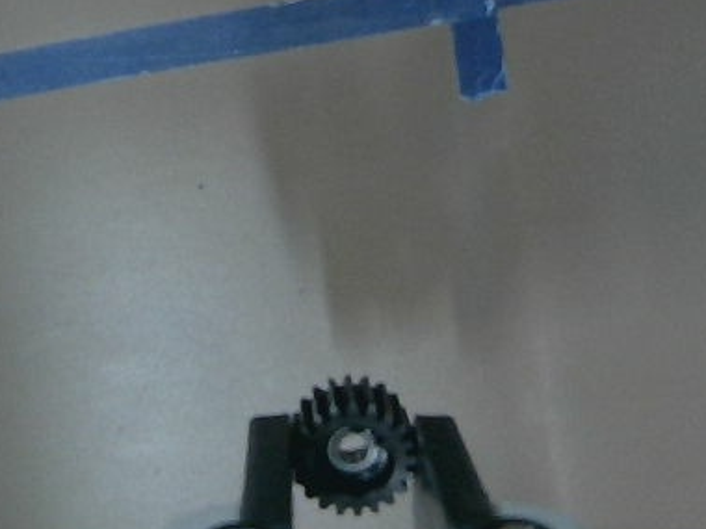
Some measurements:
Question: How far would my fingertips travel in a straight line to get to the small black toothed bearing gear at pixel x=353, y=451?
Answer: 0.6 inches

